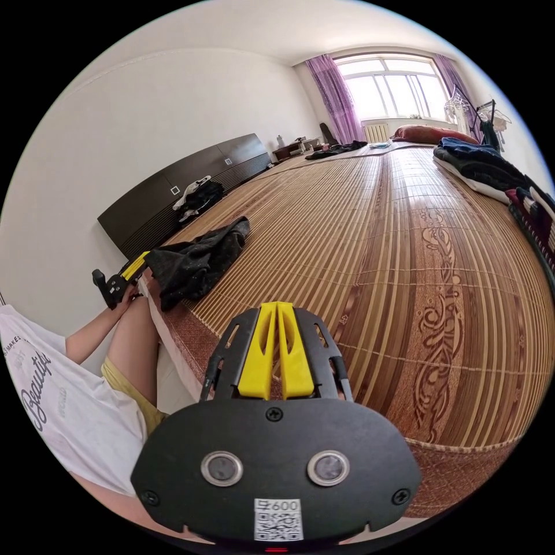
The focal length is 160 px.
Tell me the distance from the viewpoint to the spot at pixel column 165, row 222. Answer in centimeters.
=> Roughly 127.6 cm from the viewpoint.
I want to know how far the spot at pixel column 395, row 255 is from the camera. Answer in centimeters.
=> About 20.1 cm.
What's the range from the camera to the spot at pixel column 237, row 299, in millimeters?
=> The spot at pixel column 237, row 299 sits about 270 mm away.
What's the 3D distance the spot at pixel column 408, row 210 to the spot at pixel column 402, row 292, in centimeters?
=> Looks like 21.2 cm.
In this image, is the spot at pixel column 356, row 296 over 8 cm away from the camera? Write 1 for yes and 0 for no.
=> 1
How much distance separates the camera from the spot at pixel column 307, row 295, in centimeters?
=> Approximately 22.1 cm.
